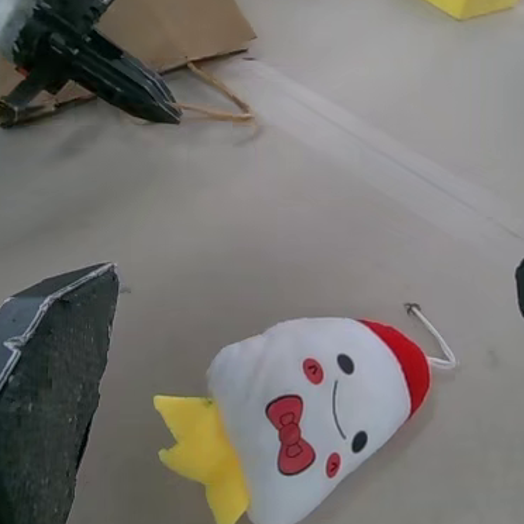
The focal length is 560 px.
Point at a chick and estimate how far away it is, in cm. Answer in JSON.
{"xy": [313, 434], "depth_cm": 20.4}
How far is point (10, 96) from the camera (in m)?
0.331
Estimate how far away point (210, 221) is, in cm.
32.7
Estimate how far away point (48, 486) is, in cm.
7.0
